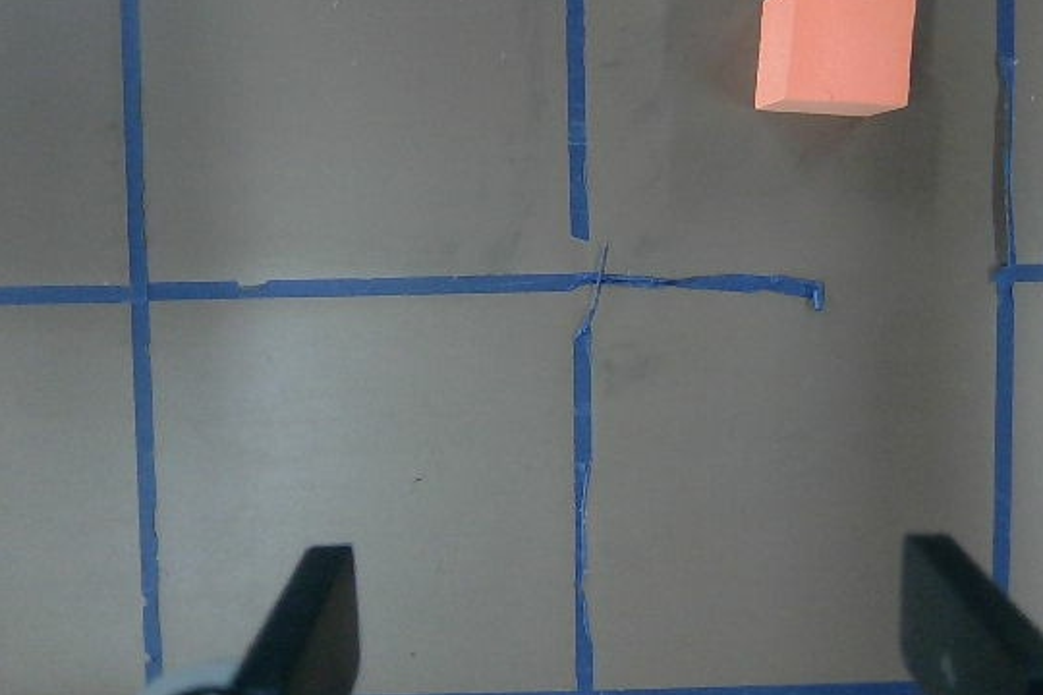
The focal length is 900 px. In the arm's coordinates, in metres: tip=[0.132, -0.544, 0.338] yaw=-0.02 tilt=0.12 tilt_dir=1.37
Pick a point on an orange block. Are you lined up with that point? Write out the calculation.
Orange block: at (837, 33)
Spot straight below the gripper: (571, 350)
Gap right in the picture ≈ 0.129 m
Gap up in the picture ≈ 0.158 m
Picture right, in the arm's axes = (cos(yaw), sin(yaw)) = (cos(-0.02), sin(-0.02)) = (1.000, -0.020)
Picture up, in the arm's axes = (-sin(yaw), cos(yaw)) = (0.020, 1.000)
Move = gap right * picture right + gap up * picture up = 0.129 * (1.000, -0.020) + 0.158 * (0.020, 1.000) = (0.132, 0.155) m
Goal = tip + move = (0.132, -0.544) + (0.132, 0.155) = (0.264, -0.389) m
Length of the move = sqrt(0.132^2 + 0.155^2) = 0.204 m
Lined up (within 0.02 m)? 0.204 >= 0.02, so no
